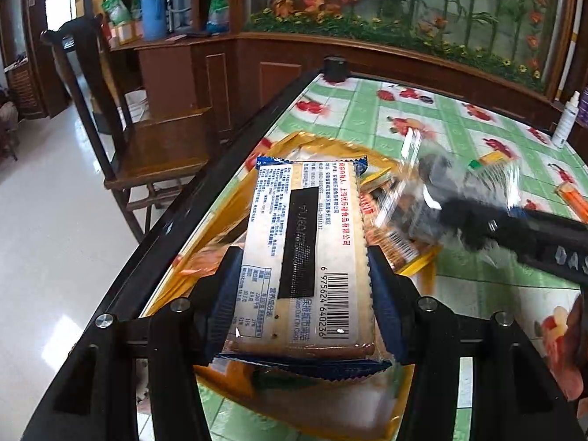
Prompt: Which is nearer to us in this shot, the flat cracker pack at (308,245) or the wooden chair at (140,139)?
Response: The flat cracker pack.

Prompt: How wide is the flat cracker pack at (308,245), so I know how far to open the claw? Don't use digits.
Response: Five centimetres.

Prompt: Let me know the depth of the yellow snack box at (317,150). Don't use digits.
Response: Thirty-four centimetres.

